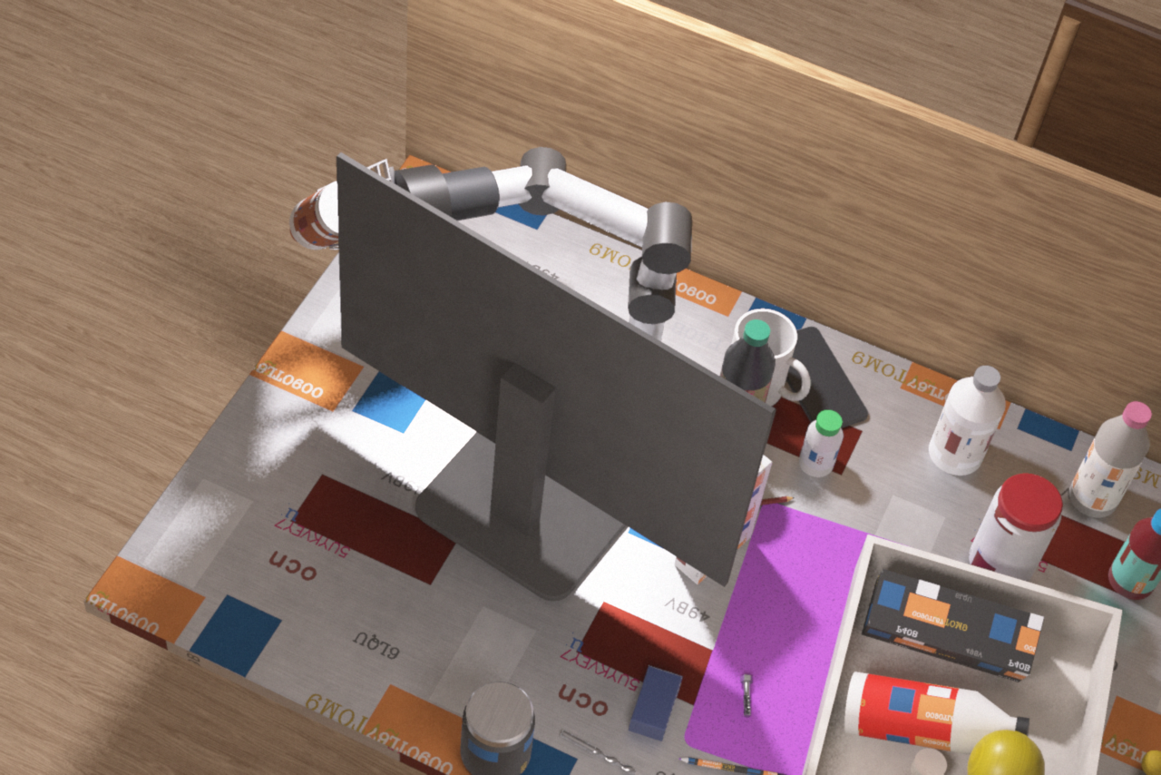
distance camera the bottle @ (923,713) Roughly 2.16 metres from the viewpoint.
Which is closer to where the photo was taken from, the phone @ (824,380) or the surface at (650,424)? Looks like the surface at (650,424).
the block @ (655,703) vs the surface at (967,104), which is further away I'd go with the surface at (967,104).
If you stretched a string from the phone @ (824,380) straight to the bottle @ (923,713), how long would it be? Close to 0.51 metres.
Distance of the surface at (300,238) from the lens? I'd estimate 2.28 metres.
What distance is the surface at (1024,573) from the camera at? I'd say 2.33 metres.
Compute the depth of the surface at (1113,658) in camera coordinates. The surface at (1113,658) sits about 2.23 metres away.
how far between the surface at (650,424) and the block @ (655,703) Approximately 0.34 metres.
